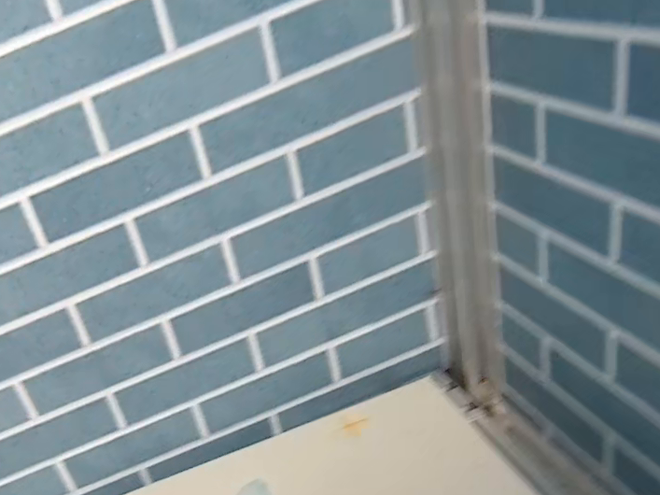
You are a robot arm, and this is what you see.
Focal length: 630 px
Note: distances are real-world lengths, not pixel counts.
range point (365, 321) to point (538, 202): 15 cm
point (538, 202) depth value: 48 cm
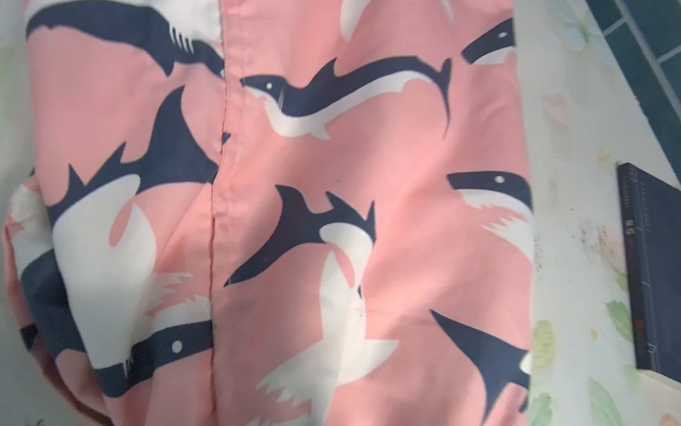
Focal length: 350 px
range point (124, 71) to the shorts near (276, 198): 8 cm
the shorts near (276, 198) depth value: 16 cm
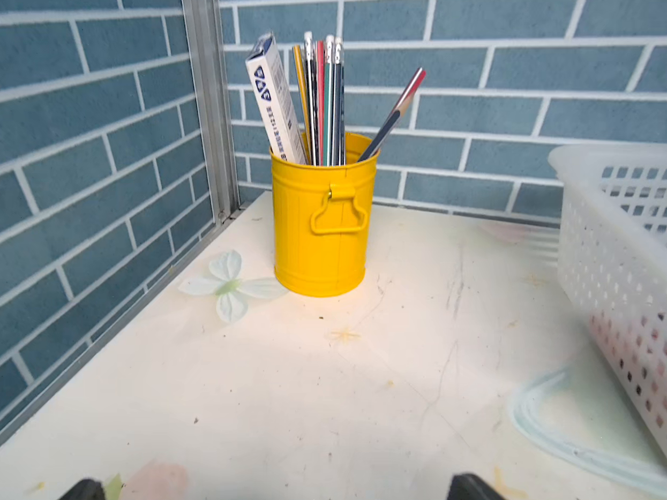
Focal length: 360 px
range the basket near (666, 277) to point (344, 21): 36 cm
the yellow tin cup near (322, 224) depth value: 30 cm
